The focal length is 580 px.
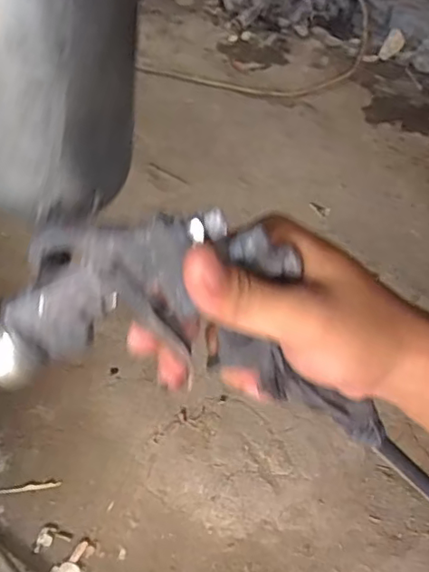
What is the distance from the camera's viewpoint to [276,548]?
66.8cm

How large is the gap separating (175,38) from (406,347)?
1401mm

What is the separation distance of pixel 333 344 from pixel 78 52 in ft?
0.467

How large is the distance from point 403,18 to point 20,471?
4.181 ft

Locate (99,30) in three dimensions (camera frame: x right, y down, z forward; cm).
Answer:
(-3.7, -8.4, 22.3)

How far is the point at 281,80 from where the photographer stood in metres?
1.358

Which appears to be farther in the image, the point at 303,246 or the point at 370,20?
the point at 370,20

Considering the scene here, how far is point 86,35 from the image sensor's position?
8.73 inches

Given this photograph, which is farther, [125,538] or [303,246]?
[125,538]

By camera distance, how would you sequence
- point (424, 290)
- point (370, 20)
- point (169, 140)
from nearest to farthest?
1. point (424, 290)
2. point (169, 140)
3. point (370, 20)

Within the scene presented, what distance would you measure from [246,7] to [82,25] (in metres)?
1.435

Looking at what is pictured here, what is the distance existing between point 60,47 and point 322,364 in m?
0.152

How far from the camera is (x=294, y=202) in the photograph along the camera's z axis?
106.6cm

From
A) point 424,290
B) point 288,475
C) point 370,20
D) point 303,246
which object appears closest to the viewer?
point 303,246

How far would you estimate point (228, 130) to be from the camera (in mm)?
1167

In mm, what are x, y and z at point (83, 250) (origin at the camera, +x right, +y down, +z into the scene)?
(-49, -12, 241)

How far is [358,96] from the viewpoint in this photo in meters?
1.292

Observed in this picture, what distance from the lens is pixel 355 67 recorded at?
1.365 meters

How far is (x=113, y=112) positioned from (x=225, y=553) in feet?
1.876

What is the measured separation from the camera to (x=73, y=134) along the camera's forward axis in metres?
0.242

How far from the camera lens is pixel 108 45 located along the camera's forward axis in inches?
9.05

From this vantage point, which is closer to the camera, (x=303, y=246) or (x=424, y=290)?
(x=303, y=246)

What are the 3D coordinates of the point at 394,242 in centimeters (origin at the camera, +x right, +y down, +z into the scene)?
(31.0, -7.3, 98.2)
